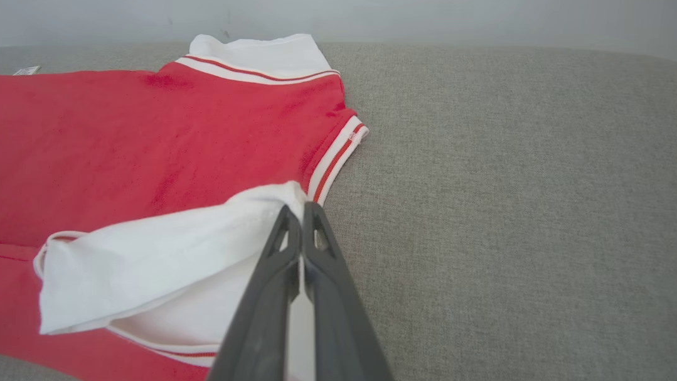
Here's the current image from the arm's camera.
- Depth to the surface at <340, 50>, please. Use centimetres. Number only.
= 29.1
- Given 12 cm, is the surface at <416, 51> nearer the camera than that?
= No.
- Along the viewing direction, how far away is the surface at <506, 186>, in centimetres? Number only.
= 19.9
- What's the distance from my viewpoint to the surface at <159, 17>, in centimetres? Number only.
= 44.4
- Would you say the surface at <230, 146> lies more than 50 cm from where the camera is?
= No.
